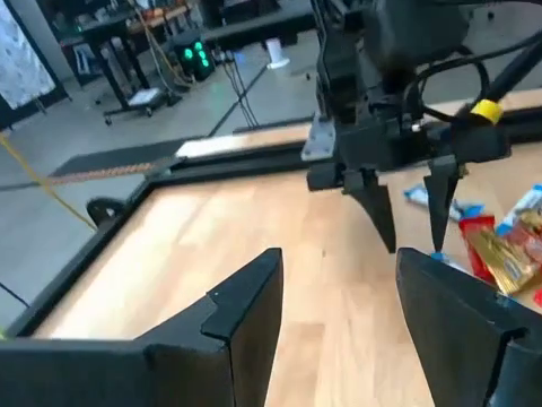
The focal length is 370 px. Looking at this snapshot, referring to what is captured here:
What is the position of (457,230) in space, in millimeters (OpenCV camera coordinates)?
(205, 29, 381)

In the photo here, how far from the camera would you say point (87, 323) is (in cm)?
44.2

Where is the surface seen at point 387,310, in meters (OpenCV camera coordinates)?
(0.109, 0.099, 0.329)

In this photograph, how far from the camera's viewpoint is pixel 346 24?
12.57 inches

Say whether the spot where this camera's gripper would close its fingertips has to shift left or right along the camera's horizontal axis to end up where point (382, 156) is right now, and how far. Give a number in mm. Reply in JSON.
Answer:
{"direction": "right", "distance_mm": 66}

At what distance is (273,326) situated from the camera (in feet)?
0.292

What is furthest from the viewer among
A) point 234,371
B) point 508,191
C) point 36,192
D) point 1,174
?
point 1,174

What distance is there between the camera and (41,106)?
5.935 meters

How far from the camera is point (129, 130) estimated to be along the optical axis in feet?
13.605

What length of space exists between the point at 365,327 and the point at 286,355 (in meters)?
0.075

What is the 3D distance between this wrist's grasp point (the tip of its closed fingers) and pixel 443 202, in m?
0.240

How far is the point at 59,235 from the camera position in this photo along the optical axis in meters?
2.605

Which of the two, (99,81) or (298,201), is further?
(99,81)

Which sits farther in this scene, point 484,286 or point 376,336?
point 376,336

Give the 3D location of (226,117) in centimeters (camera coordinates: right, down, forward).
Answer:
(-42.3, -84.1, 363.2)

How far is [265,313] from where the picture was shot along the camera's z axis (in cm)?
8.1

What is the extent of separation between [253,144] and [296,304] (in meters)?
0.392

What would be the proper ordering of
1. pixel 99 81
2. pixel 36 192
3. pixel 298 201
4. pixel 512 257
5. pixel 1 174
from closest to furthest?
1. pixel 512 257
2. pixel 298 201
3. pixel 36 192
4. pixel 1 174
5. pixel 99 81

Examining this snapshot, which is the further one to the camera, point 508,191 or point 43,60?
point 43,60

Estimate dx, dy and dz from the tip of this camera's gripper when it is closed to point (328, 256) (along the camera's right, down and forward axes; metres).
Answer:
(0.044, 0.040, 0.304)

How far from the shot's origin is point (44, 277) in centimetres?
222.3

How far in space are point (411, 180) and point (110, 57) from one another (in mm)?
4986

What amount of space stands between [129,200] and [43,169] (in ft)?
12.620

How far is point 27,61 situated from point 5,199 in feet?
11.173

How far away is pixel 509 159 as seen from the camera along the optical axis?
45.0 cm

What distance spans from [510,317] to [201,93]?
4.819m

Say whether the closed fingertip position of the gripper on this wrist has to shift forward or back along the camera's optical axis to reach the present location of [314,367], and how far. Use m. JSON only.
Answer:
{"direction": "forward", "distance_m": 0.199}
